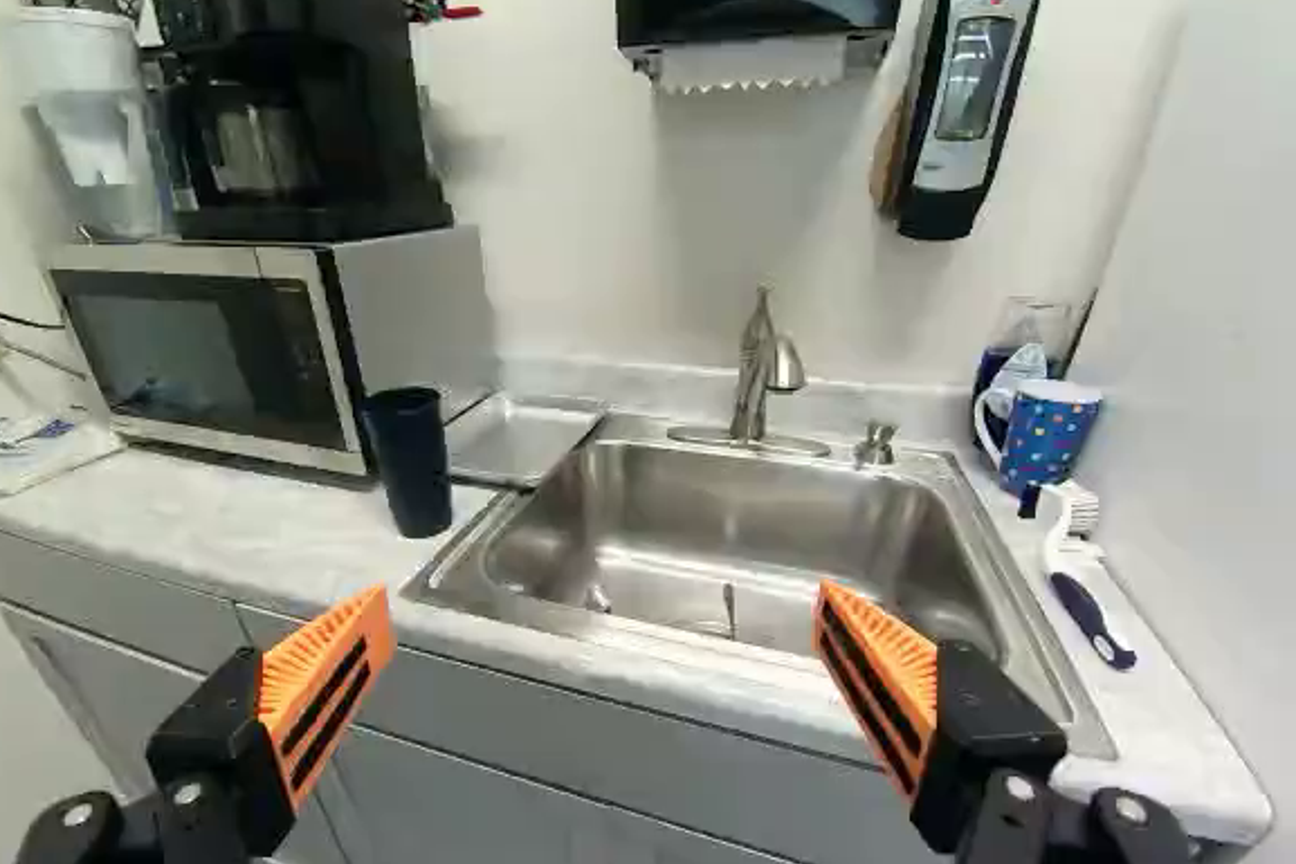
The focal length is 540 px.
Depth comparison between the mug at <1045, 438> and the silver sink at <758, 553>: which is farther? the silver sink
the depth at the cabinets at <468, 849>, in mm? 698 mm
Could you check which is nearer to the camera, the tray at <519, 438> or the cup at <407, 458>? the cup
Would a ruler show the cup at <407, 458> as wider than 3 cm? yep
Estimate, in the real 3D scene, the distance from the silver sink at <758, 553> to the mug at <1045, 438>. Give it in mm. 404 mm
